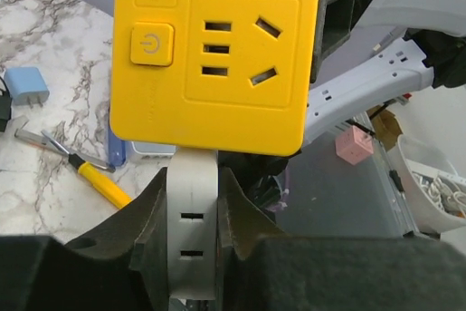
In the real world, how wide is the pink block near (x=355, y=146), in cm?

Roughly 9.0 centimetres

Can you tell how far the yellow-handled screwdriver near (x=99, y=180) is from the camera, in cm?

Roughly 44.2 centimetres

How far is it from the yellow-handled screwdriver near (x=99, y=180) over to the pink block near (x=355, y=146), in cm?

Roughly 60.9 centimetres

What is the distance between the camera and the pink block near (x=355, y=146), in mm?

Roughly 823 millimetres

